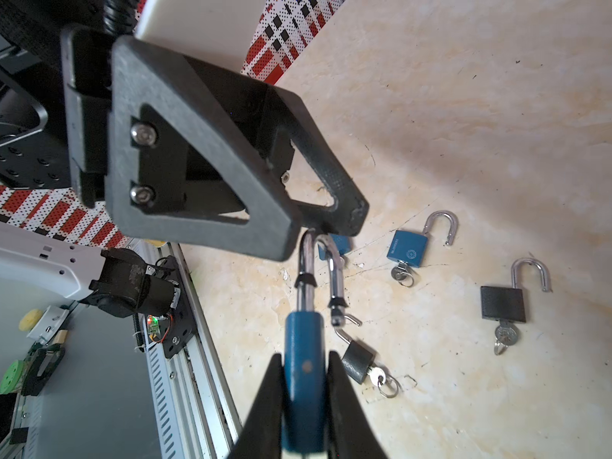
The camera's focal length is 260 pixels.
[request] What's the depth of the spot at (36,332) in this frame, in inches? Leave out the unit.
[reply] 24.9
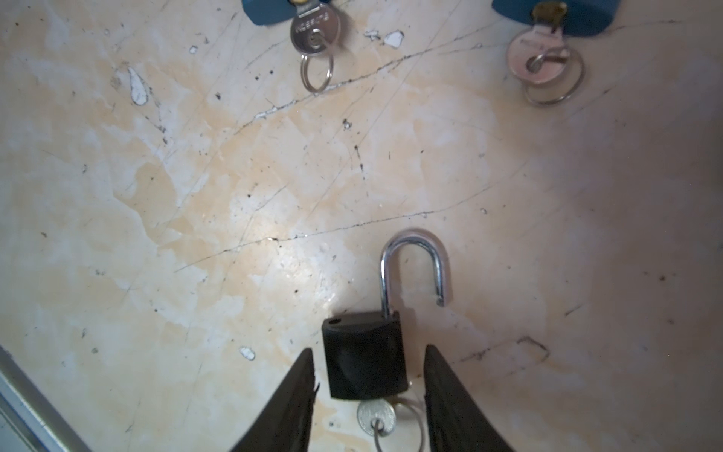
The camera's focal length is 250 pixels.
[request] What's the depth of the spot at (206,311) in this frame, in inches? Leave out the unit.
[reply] 4.7
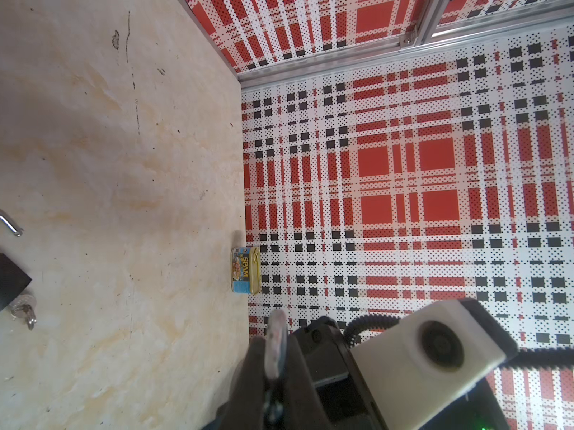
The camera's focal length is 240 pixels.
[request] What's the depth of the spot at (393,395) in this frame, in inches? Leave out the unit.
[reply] 5.8
